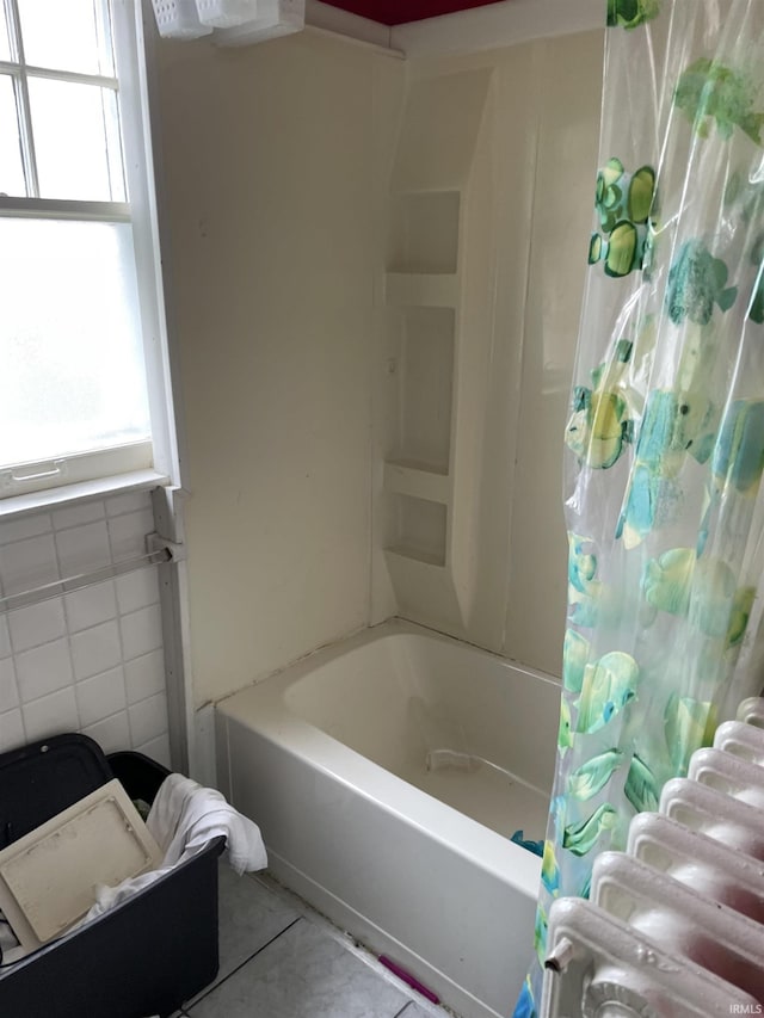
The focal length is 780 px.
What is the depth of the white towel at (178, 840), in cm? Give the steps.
Endpoints: (84, 917), (268, 862)
Physical span ≈ 38.1 cm
Span in pixels = √((268 − 84)² + (917 − 862)²) = 192 px
Depth = focal length × physical span ÷ span in pixels = 780 × 38.1 ÷ 192 = 154.8 cm
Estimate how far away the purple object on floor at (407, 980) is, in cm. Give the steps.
Endpoints: (378, 955), (440, 1004)
Physical span ≈ 15.9 cm
Span in pixels = √((440 − 378)² + (1004 − 955)²) = 79 px
Depth = focal length × physical span ÷ span in pixels = 780 × 15.9 ÷ 79 = 157.0 cm
